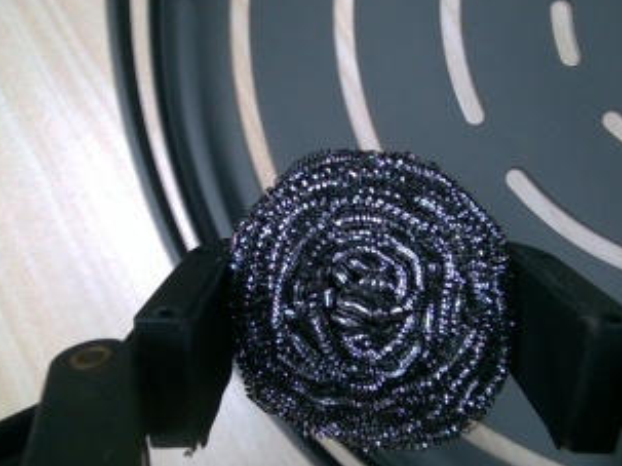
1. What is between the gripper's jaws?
A round metal scourer
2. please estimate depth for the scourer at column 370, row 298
The camera sees the scourer at column 370, row 298 at a depth of 8.0 cm.
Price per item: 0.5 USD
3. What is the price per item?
0.5 USD
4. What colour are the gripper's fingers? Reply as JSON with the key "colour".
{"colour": "black"}
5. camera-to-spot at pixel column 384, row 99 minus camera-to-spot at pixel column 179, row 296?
The depth gap between the spot at pixel column 179, row 296 and the farther spot at pixel column 384, row 99 is 9.3 cm.
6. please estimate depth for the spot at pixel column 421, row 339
The picture puts the spot at pixel column 421, row 339 at a depth of 8.1 cm.
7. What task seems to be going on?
The gripper seems to be picking up or placing a metal scourer over a dark slotted tray.
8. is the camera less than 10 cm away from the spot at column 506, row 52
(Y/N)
N
